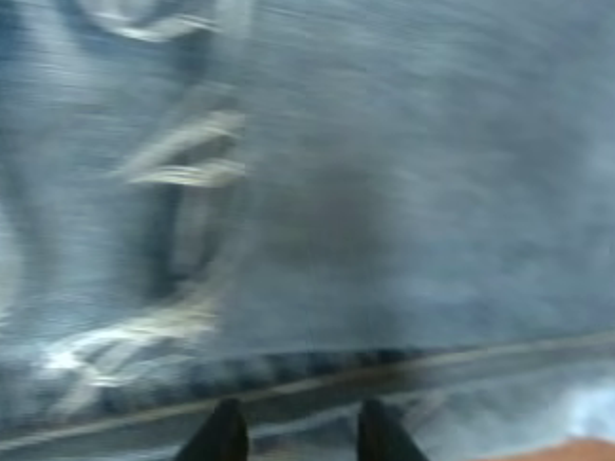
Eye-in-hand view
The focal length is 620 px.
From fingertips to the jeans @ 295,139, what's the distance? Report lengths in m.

0.097

